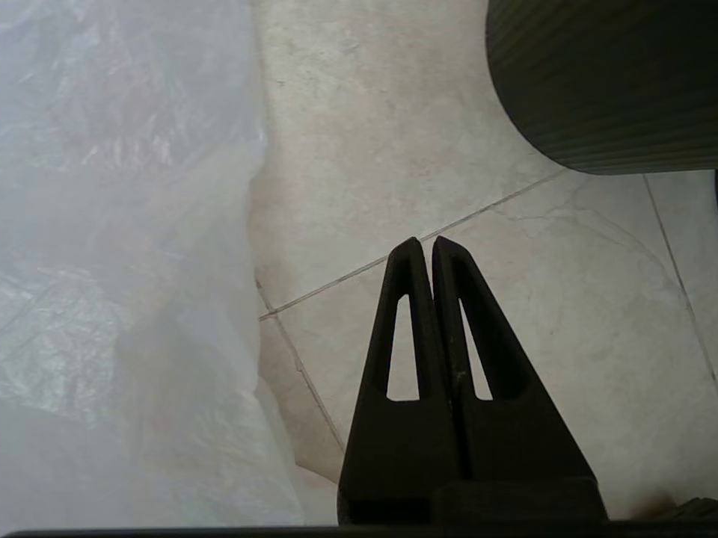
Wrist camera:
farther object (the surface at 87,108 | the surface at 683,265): The surface at 683,265.
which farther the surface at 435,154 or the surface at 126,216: The surface at 435,154.
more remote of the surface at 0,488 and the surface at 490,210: The surface at 490,210.
